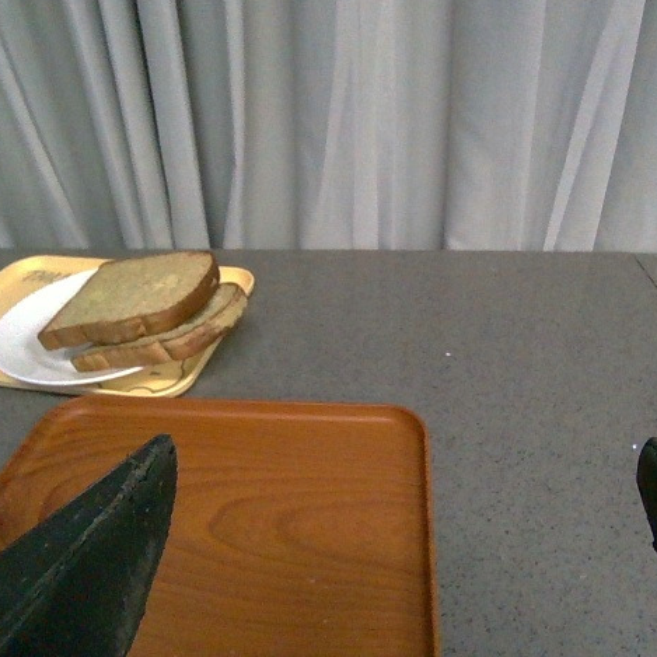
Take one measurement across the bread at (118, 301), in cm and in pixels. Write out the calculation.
True span ≈ 13.0 cm
Opposite edges: (61, 310), (214, 287)
Span in the image = √((214 - 61)² + (310 - 287)²) = 155 px
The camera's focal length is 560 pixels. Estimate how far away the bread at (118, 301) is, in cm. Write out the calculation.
Distance from the camera = focal length × true span / span in the image = 560 × 13.0 / 155 = 47.0 cm
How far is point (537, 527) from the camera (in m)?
0.362
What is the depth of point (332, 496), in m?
0.382
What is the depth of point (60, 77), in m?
0.622
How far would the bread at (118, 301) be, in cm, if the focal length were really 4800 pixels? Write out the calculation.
Distance from the camera = focal length × true span / span in the image = 4800 × 13.0 / 155 = 402.6 cm
